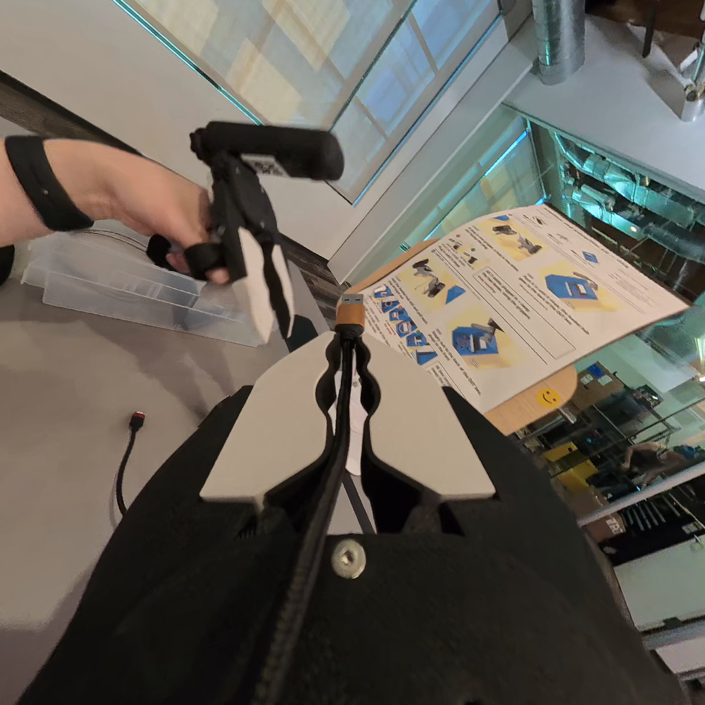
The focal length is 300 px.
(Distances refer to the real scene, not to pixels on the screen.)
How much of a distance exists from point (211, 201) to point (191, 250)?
49 mm

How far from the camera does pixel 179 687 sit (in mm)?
38

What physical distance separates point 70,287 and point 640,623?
15.168 feet

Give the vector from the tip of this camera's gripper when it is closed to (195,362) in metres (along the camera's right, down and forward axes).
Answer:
(-0.216, 0.021, 0.264)

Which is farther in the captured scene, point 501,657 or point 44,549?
point 44,549

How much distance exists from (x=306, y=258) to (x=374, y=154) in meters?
1.29

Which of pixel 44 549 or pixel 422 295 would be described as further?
pixel 422 295

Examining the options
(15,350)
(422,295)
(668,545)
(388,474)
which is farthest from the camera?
(668,545)

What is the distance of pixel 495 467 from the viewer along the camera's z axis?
0.07m

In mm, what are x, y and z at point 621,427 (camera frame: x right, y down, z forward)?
(4320, 1200, 4750)

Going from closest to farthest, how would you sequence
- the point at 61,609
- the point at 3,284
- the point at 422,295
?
the point at 61,609 → the point at 3,284 → the point at 422,295

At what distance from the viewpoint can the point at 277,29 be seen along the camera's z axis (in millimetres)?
2111

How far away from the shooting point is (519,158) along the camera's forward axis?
13.138ft

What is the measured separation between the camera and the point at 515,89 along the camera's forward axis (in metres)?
2.79

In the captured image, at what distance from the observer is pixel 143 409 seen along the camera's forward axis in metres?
0.32

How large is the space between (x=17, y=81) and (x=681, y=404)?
7.72 m

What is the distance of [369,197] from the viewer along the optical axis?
3.40m

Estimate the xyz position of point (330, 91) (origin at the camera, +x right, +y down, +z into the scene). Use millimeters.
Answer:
(-190, -2226, 2523)

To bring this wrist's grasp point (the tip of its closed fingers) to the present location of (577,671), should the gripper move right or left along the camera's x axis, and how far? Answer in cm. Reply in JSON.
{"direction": "right", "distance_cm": 3.1}

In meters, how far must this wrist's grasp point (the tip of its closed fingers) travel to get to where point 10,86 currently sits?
3.03

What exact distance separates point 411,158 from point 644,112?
188.4 centimetres

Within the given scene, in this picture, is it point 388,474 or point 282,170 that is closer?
point 388,474

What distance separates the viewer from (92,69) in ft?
6.05

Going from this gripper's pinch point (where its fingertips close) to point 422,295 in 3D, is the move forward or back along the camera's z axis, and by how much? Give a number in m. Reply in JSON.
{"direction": "forward", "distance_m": 0.338}

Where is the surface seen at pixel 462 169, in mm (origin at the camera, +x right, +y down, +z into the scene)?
(1218, -2020, 3265)

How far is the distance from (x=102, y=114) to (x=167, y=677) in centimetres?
305.8

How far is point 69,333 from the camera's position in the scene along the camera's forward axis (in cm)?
31.9
